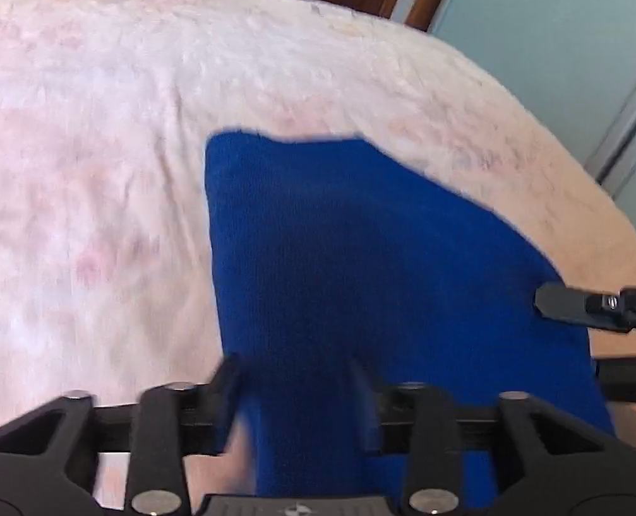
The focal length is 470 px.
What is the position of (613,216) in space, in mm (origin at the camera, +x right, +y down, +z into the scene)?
(358, -48, 492)

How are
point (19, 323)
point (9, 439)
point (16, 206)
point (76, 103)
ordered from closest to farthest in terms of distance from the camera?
point (9, 439)
point (19, 323)
point (16, 206)
point (76, 103)

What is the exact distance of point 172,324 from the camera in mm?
210

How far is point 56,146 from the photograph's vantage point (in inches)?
10.31

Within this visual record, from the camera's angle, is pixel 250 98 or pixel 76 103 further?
pixel 250 98

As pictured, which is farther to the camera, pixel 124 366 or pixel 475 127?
pixel 475 127

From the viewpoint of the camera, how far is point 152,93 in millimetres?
338

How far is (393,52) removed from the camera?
605 mm

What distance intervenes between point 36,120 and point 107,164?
0.072 metres

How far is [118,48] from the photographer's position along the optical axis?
14.77 inches

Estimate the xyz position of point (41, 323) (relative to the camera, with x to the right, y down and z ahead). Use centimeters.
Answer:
(-12.2, 3.0, 18.3)

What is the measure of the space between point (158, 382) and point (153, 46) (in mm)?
344

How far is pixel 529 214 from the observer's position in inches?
16.01

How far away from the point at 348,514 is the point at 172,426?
3.8 centimetres

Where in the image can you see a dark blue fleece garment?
[353, 272]

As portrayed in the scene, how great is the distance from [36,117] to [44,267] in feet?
0.450

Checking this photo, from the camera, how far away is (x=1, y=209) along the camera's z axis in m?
0.213

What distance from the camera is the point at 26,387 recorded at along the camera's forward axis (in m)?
0.161
